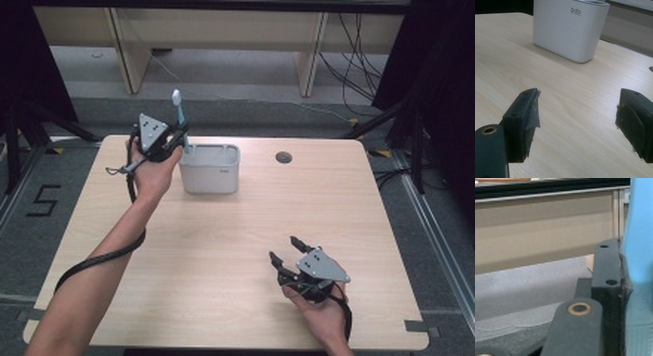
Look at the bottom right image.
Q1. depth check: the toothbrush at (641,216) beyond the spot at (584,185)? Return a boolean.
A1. false

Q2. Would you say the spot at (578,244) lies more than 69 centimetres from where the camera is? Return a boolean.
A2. true

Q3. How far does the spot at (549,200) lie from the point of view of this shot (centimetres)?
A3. 141.9 centimetres

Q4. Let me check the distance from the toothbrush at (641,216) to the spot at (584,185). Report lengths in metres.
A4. 0.927 metres

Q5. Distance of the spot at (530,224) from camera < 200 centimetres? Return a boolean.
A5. true

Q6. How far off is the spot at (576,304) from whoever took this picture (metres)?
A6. 0.075 metres

